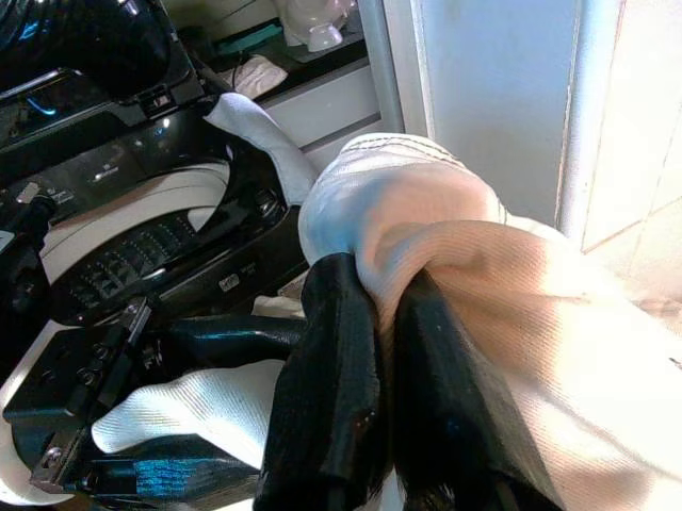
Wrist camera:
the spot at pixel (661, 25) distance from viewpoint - 17.3cm
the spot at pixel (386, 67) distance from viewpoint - 31.4cm
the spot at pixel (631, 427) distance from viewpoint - 8.3cm
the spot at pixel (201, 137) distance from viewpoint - 65.2cm
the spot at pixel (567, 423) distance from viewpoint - 8.2cm
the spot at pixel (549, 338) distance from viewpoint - 8.6cm
